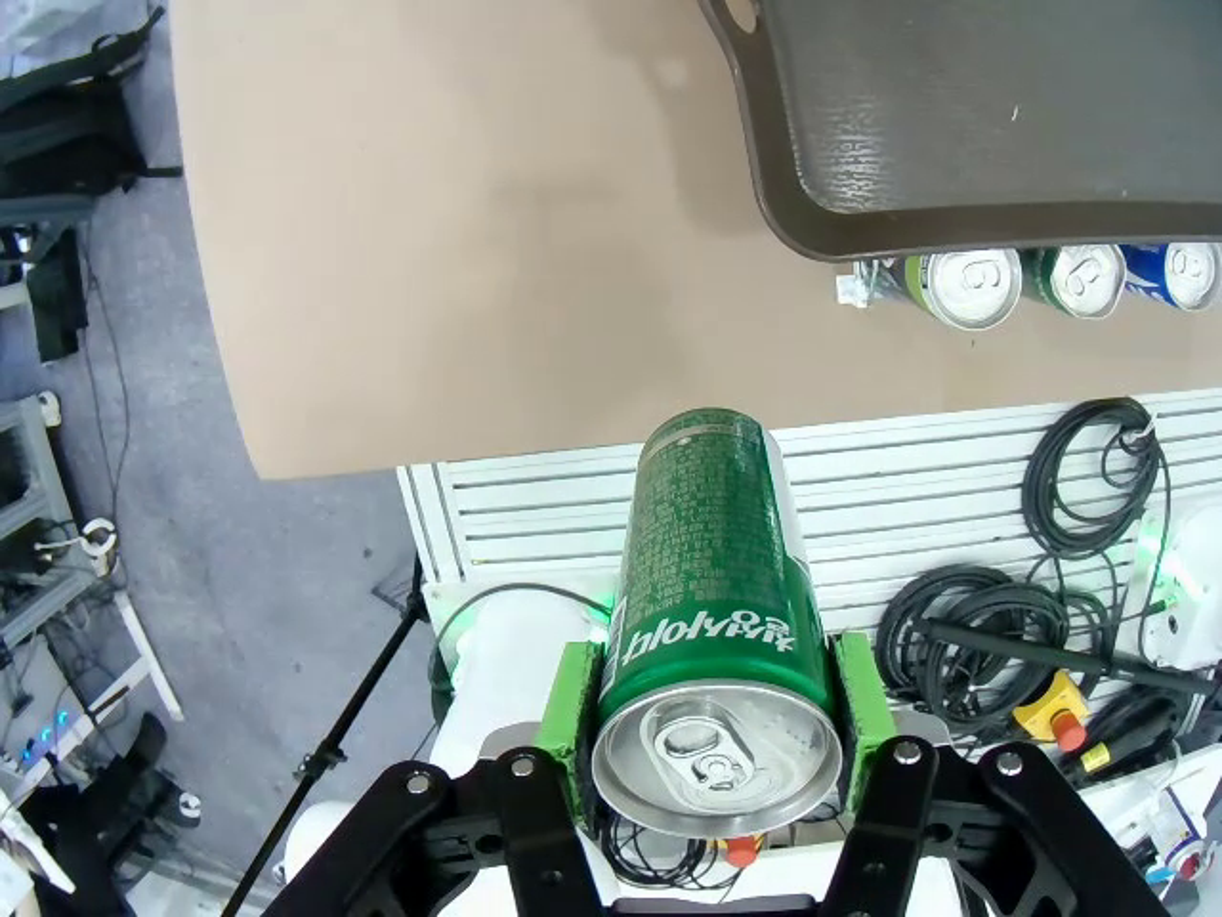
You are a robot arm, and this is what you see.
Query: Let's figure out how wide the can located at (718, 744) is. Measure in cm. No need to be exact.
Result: 4cm
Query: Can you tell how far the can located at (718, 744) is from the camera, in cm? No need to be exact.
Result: 12cm
